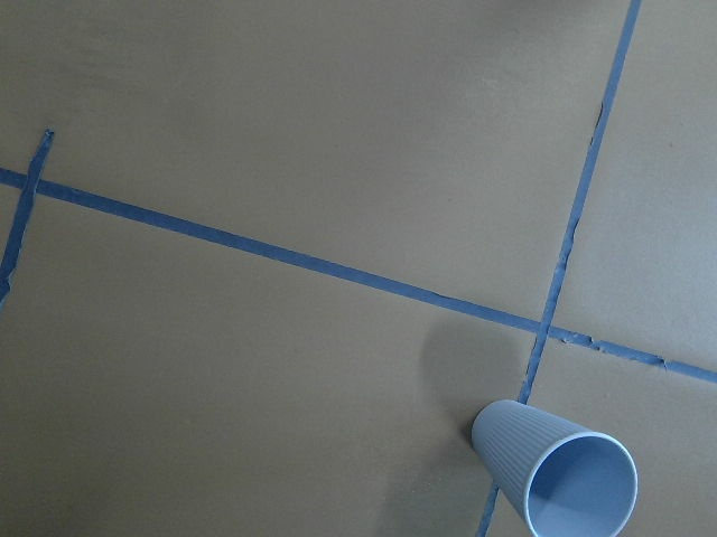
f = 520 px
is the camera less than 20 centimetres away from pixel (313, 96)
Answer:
no
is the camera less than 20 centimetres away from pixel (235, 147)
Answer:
no
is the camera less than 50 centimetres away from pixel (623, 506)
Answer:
yes
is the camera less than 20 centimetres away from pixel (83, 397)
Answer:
no
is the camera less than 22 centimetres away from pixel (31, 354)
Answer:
no
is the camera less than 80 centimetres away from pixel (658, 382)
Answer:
yes
